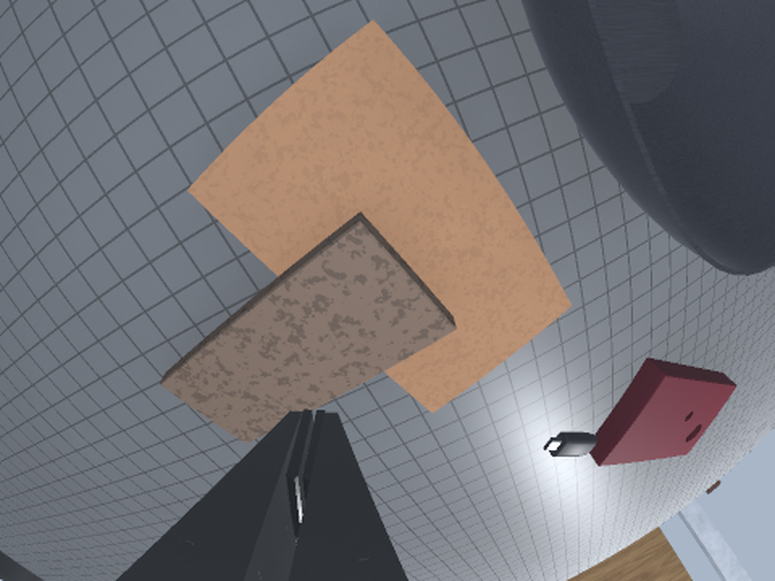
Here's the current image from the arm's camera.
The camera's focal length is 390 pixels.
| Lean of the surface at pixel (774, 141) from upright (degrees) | 25 degrees |
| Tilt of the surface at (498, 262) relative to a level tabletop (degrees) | 0 degrees |
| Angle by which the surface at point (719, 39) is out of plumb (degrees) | 44 degrees |
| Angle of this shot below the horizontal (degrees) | 61 degrees |
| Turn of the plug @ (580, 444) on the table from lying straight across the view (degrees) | 20 degrees |
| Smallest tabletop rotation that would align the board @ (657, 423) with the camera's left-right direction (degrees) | 19 degrees |
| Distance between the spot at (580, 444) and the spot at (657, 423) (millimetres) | 50 mm |
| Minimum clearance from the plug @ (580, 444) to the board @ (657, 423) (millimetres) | 5 mm |
